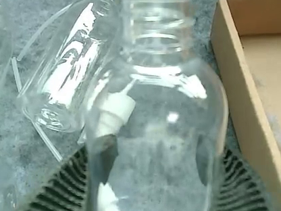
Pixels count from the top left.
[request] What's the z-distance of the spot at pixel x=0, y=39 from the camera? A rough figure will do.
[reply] 9 inches
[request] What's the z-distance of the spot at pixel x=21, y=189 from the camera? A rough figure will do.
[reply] 7 inches
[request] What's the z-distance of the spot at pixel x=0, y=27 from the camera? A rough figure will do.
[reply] 10 inches
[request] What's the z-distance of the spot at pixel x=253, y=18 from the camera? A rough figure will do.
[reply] 9 inches
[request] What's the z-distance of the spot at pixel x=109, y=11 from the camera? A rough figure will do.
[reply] 10 inches
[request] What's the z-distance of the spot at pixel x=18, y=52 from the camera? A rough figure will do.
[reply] 9 inches
